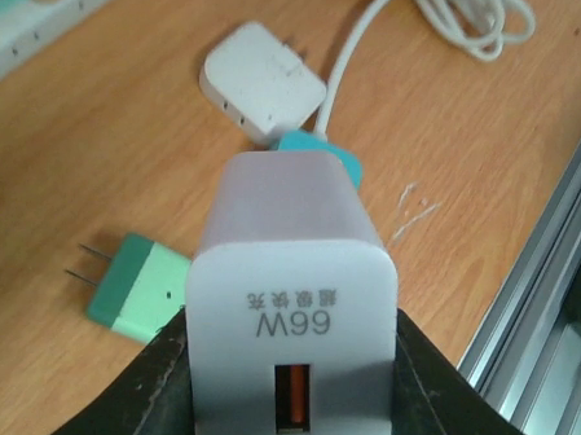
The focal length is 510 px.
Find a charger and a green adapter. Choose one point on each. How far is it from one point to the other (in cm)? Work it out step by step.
Charger: pixel (293, 263), depth ≈ 6.6 cm
Green adapter: pixel (133, 291), depth ≈ 21.6 cm
Offset across the image ≈ 8.1 cm
Depth offset = 21.6 - 6.6 = 15.0 cm
Straight-line distance = √(offset across the image² + depth offset²) = √(8.1² + 15.0²) = 17.0 cm
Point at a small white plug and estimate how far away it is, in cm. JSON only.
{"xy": [260, 82], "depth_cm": 28.6}
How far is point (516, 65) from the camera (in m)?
0.397
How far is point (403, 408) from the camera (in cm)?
7.0
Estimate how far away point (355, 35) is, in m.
0.324
